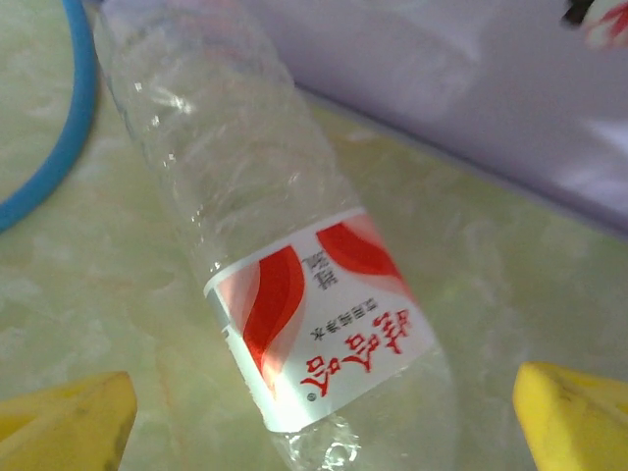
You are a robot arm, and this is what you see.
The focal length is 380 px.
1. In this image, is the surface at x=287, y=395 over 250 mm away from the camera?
nope
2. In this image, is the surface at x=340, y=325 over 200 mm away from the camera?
nope
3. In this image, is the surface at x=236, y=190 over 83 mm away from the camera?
yep
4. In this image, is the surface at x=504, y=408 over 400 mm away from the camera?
nope
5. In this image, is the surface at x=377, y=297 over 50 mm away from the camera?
yep
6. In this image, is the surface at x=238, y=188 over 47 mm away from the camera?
yep
